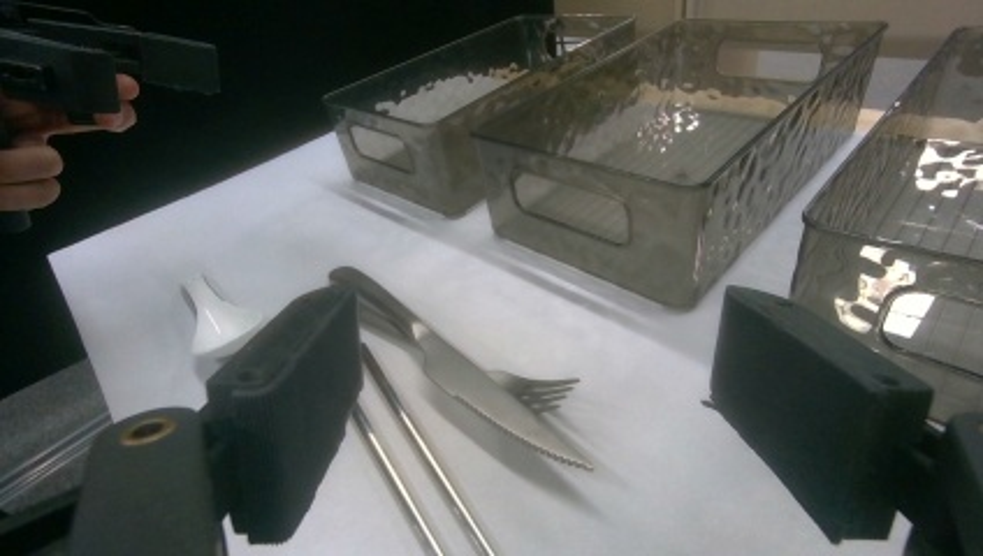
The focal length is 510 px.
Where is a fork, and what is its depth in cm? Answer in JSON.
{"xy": [541, 392], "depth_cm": 24.1}
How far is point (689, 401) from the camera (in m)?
0.22
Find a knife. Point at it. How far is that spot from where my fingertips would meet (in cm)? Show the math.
Where the fingertips would meet: pixel (530, 316), depth ≈ 11.2 cm
Knife: pixel (453, 371), depth ≈ 24.1 cm
Ahead = object depth - fingertip depth = 24.1 - 11.2 = 12.9 cm
Right of the fingertips ≈ -2.7 cm
Down from the fingertips ≈ 3.6 cm
Total distance = √(ahead² + right² + down²) = √(12.9² + (-2.7)² + 3.6²) = 13.7 cm
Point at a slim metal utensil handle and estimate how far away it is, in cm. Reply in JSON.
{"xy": [462, 513], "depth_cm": 20.1}
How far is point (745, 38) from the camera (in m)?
0.41
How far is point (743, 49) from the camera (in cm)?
41.3
